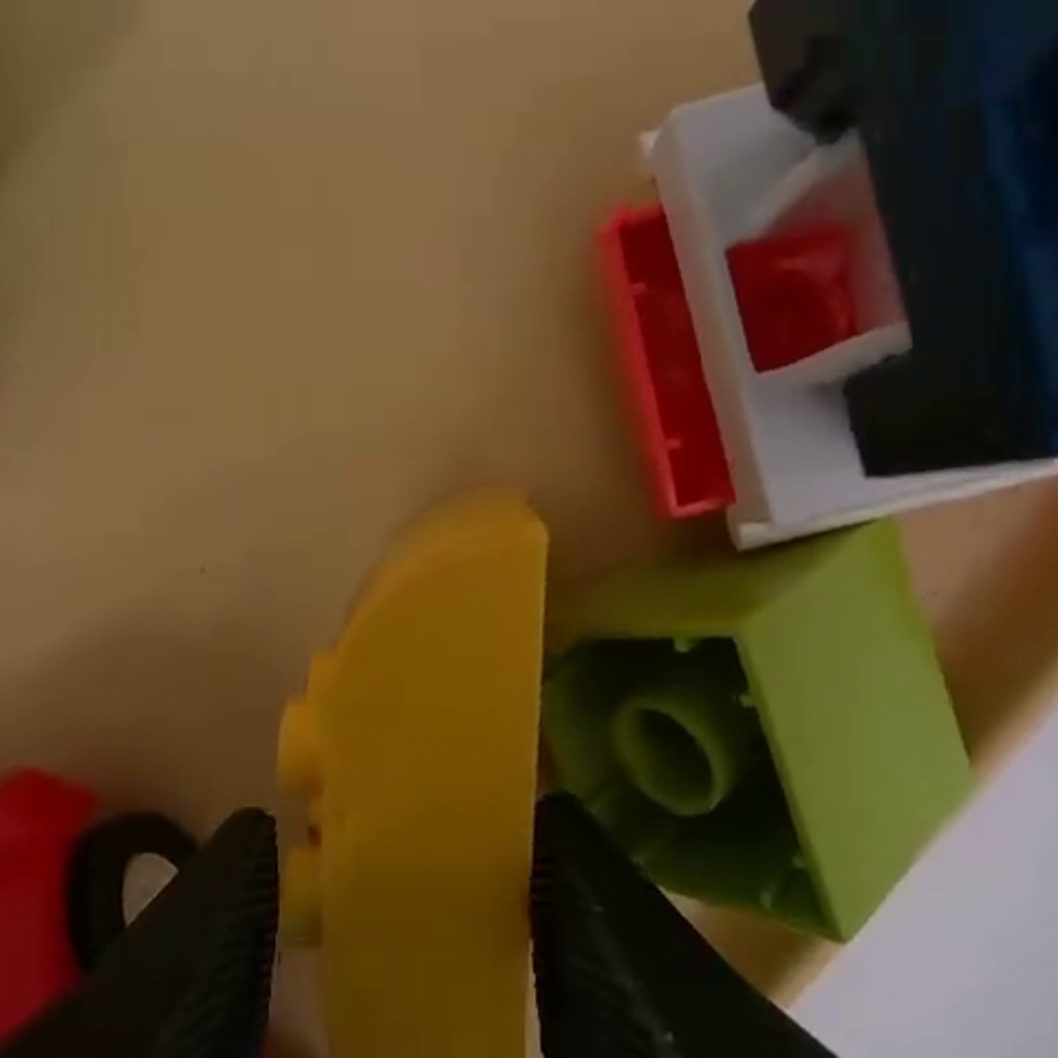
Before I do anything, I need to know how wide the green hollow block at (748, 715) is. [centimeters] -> 4.1 centimeters
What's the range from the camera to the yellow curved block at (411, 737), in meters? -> 0.067 meters
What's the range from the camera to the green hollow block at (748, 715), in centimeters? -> 8.3 centimeters
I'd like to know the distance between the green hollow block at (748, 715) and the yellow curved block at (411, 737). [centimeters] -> 3.7 centimeters
